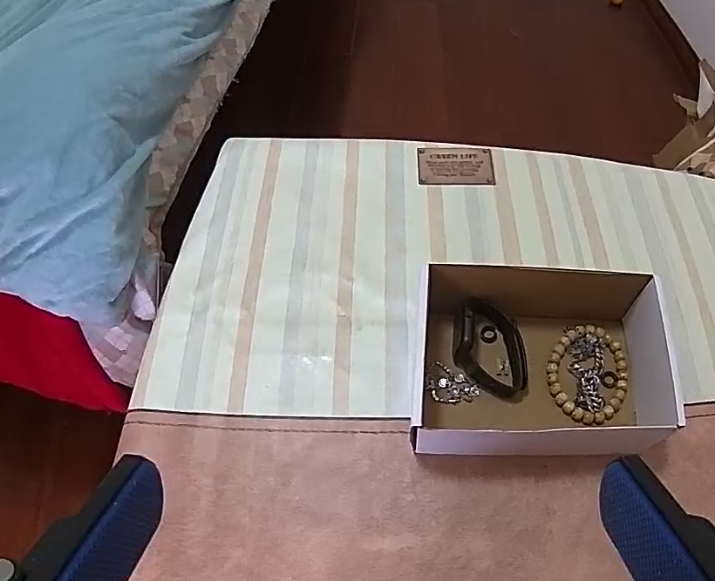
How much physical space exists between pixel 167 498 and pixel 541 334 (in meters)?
0.319

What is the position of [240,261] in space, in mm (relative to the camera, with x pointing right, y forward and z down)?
(-105, 473, -26)

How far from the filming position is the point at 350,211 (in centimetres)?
49.3

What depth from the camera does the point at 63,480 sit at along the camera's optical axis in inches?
32.16

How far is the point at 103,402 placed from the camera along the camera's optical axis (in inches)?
25.73

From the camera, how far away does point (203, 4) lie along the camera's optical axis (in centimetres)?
58.7

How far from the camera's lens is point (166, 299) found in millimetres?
459

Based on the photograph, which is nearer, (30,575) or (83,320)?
(30,575)

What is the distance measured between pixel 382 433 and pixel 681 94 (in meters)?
1.386

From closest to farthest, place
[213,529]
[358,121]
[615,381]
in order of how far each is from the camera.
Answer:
1. [213,529]
2. [615,381]
3. [358,121]

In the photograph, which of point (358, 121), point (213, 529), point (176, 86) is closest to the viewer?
point (213, 529)

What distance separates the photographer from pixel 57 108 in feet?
1.358

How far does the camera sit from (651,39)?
1.370m

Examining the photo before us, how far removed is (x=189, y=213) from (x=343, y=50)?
2.906ft

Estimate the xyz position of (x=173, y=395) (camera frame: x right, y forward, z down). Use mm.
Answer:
(-150, 410, 84)

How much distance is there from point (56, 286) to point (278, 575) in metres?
0.310

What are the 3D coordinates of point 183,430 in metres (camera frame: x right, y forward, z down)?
(-0.137, 0.394, 0.109)

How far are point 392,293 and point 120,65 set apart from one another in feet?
1.144

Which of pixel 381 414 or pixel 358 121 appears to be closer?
pixel 381 414

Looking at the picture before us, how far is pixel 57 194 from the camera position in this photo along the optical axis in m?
0.406

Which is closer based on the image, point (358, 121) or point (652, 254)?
point (652, 254)

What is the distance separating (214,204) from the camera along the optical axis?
512 mm

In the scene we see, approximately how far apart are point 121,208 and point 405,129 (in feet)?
2.797
